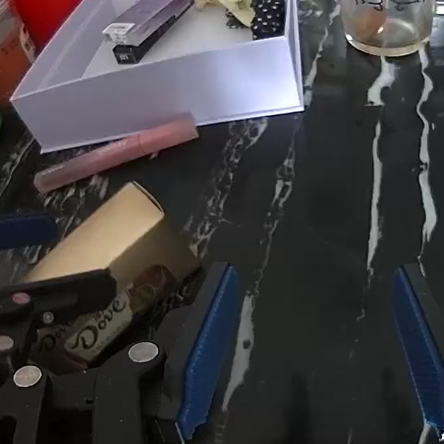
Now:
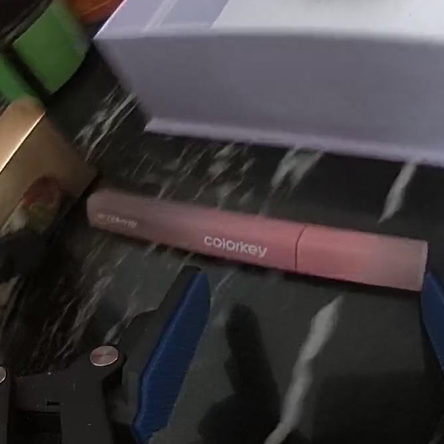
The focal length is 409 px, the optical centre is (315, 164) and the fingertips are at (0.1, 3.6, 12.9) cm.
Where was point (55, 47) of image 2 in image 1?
out of view
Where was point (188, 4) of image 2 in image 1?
[58, 77]
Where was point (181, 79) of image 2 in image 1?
[53, 114]
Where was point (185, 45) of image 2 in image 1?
[60, 92]
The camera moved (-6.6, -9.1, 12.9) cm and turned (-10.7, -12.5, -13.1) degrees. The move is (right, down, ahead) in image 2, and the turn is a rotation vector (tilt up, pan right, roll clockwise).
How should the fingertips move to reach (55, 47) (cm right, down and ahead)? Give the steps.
Match in image 1: out of view, so can't triangulate
Estimated depth: about 19.6 cm
Right of the camera: about -15.0 cm
Down from the camera: about -6.8 cm
Offset = (right, down, depth) - fingertips = (-15.0, -6.8, 19.6) - (0.1, 3.6, 12.9) = (-15.1, -10.4, 6.7) cm
Between the fingers? no
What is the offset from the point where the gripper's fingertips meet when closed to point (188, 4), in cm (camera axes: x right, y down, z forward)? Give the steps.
Match in image 1: (58, 77)
Lens distortion: too large to triangulate
Estimated depth: about 18.8 cm
Right of the camera: about -6.4 cm
Down from the camera: about -8.1 cm
Offset = (right, down, depth) - fingertips = (-6.4, -8.1, 18.8) - (0.1, 3.6, 12.9) = (-6.5, -11.7, 5.9) cm
Between the fingers? no
